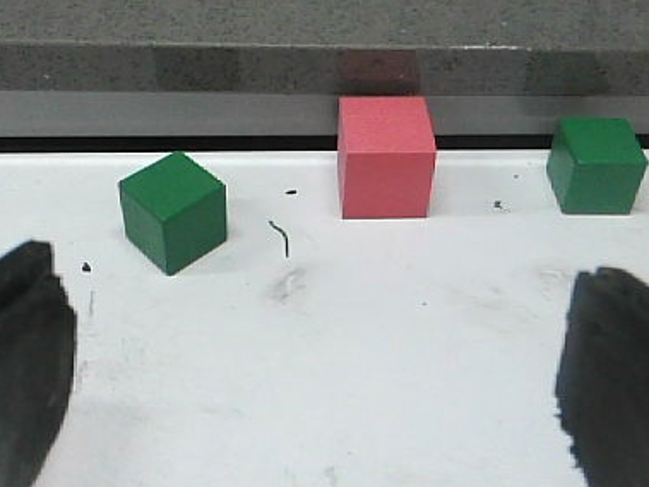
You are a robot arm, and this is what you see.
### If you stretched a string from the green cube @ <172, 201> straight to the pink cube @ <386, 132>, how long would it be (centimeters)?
Just about 14.6 cm.

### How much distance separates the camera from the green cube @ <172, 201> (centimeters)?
Around 51.2 cm.

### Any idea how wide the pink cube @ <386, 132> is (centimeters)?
My estimate is 6.2 cm.

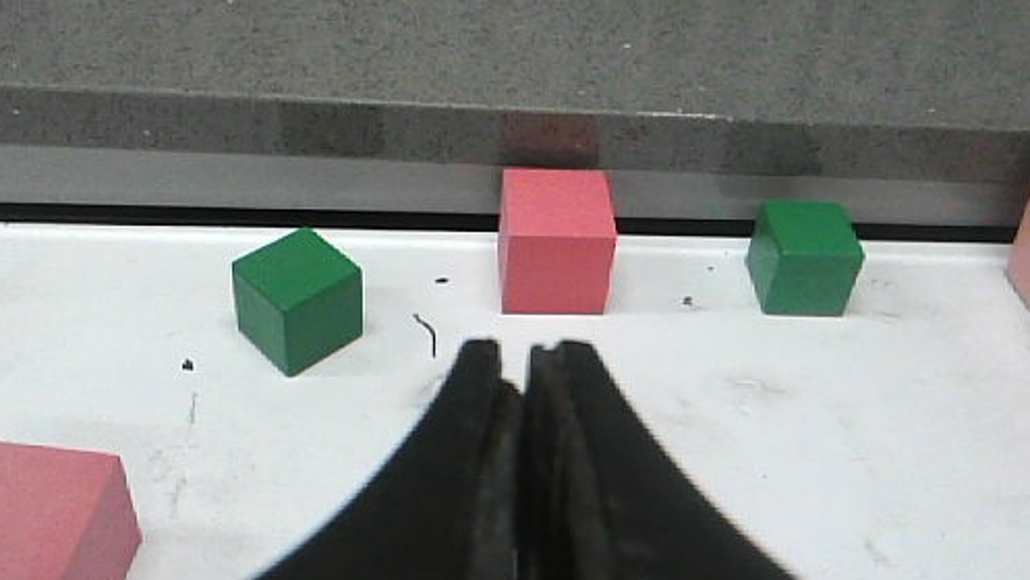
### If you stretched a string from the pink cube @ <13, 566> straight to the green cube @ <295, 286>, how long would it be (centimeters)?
Just about 18.0 cm.

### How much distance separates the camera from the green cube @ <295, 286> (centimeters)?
Around 51.3 cm.

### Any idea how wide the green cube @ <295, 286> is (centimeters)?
My estimate is 7.1 cm.

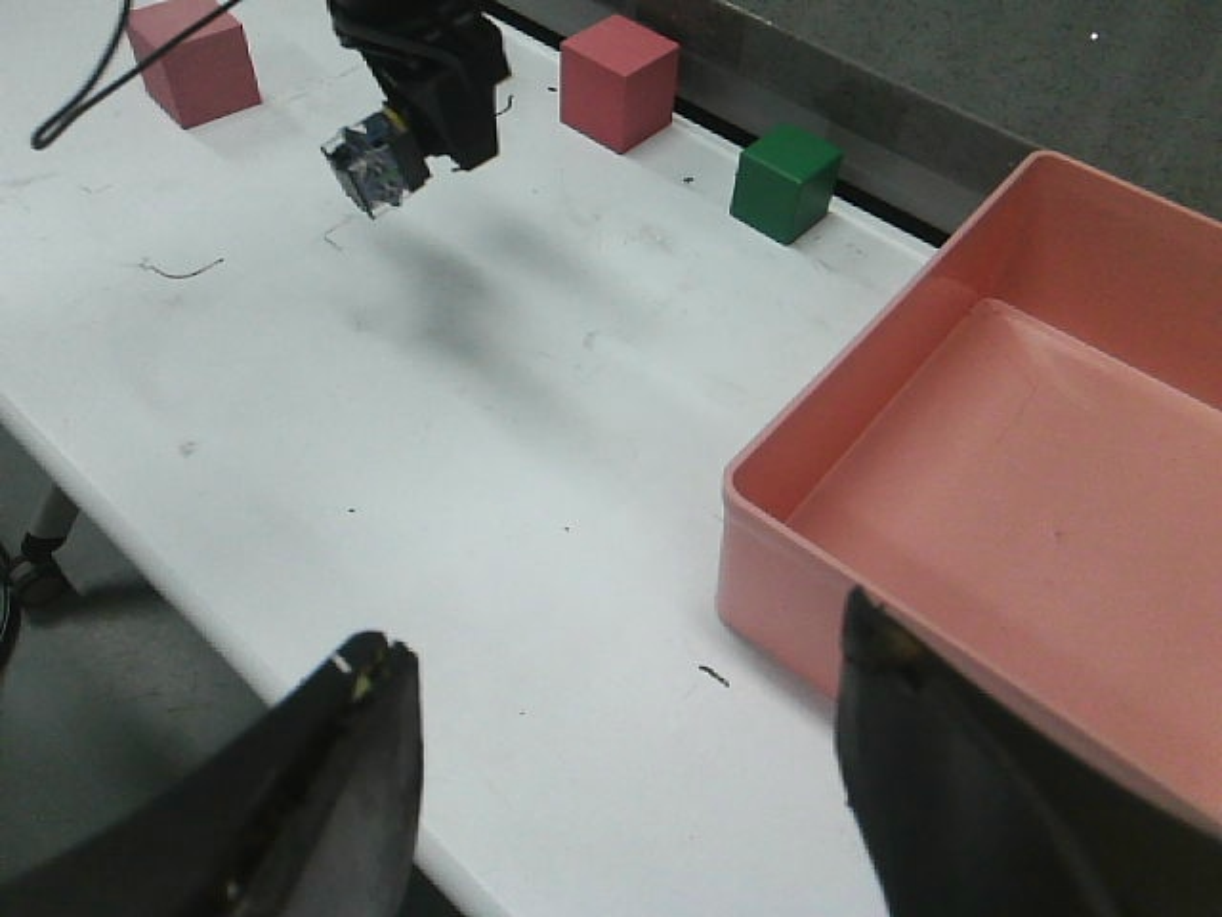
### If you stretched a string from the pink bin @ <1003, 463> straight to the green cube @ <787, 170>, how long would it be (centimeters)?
Just about 22.1 cm.

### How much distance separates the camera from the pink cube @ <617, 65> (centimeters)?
Around 63.3 cm.

